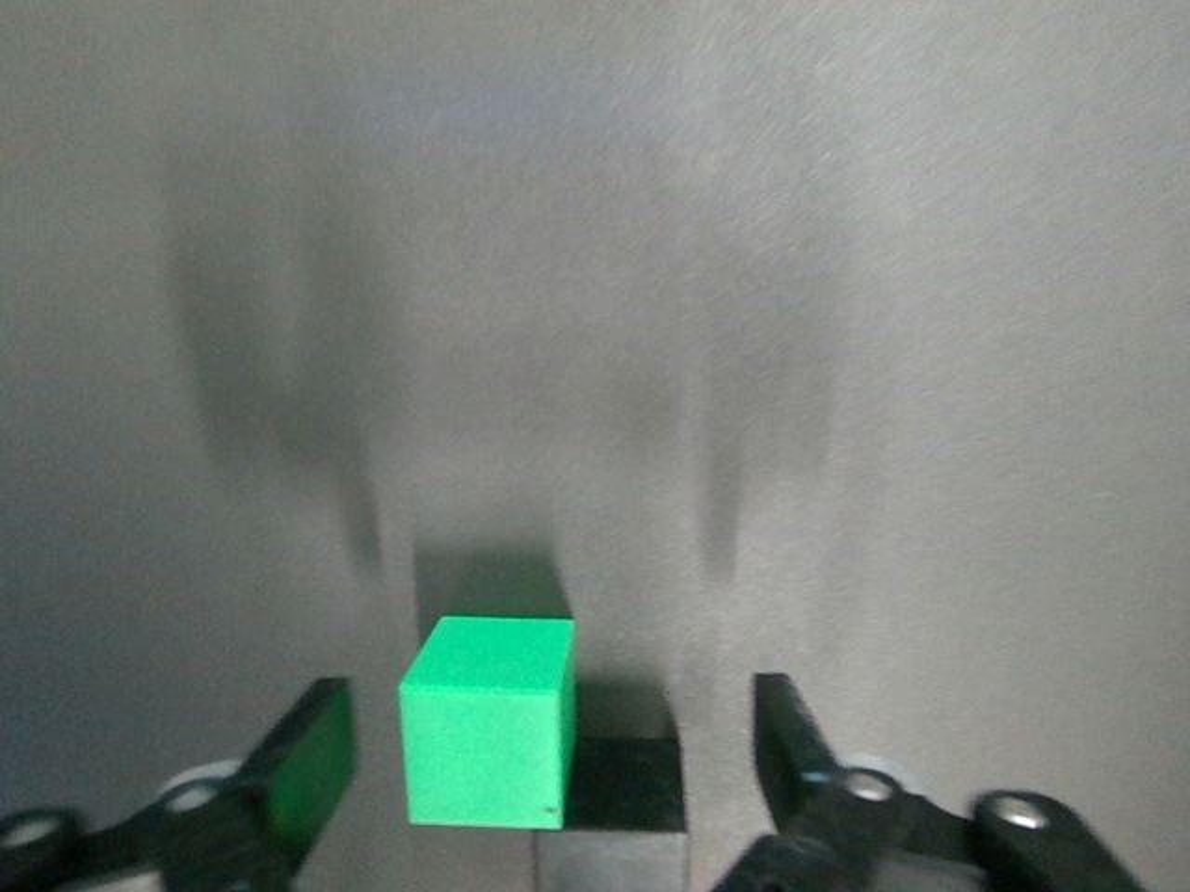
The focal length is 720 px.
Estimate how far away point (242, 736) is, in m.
0.199
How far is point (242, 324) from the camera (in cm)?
17.5
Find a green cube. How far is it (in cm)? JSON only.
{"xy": [489, 682], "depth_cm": 15.3}
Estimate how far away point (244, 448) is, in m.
0.182
